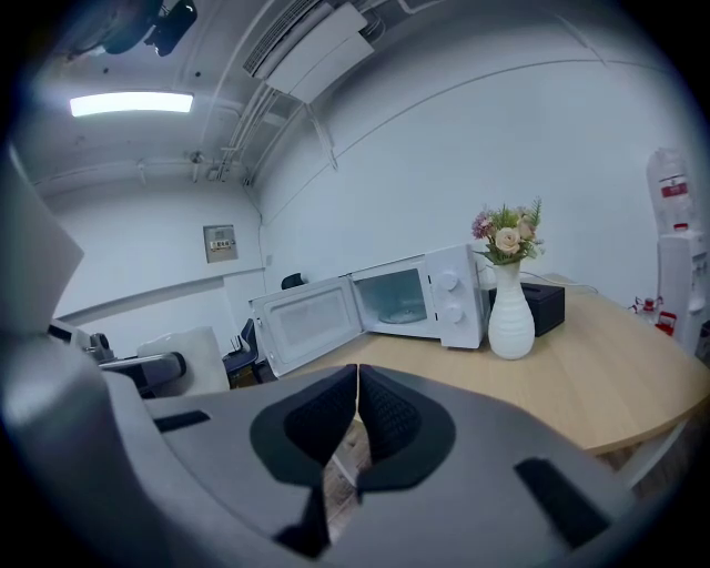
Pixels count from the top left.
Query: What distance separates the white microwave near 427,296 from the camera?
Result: 448 millimeters.
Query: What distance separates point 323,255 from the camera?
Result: 1802 millimeters.
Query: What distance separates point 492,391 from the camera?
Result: 222 millimeters.
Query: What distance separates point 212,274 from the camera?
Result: 1977 millimeters.
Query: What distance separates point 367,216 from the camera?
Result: 1384 millimeters.
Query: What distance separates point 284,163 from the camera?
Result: 1977 millimeters.
